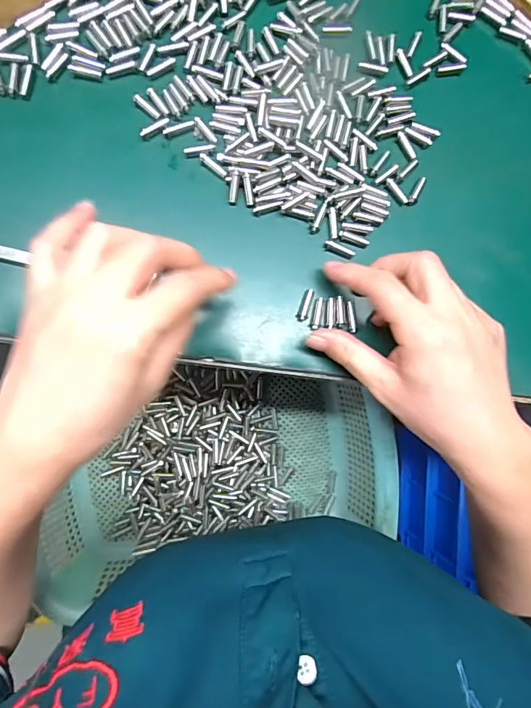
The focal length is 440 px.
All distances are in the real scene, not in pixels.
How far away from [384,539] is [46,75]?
14.30 inches

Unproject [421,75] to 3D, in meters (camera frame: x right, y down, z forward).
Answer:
(0.112, -0.200, 0.318)

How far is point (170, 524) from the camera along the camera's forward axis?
40.8cm

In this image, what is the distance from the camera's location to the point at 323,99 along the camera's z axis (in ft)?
1.003

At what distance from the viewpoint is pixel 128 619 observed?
0.214 metres

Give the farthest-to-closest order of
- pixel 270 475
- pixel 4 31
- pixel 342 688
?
pixel 270 475 → pixel 4 31 → pixel 342 688

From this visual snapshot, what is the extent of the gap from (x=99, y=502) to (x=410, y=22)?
18.44 inches

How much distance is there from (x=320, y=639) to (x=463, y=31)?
409mm

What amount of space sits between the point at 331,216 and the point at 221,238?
0.250 ft

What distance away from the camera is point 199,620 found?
0.210 meters

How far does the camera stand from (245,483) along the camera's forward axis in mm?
408

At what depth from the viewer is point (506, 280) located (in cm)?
31.3

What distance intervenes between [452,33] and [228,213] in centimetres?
21.5

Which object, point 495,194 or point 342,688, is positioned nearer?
point 342,688

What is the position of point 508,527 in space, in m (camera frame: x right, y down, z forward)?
(0.144, 0.103, 0.262)

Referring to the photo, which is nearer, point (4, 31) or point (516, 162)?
point (4, 31)

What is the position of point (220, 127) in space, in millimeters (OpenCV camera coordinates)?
(-30, -152, 296)

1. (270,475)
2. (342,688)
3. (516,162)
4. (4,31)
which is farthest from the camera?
(270,475)

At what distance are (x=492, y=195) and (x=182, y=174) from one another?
0.220m

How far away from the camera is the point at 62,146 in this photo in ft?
0.959

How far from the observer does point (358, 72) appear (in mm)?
313

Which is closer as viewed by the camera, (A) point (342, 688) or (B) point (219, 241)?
(A) point (342, 688)

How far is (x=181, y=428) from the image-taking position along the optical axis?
0.407m
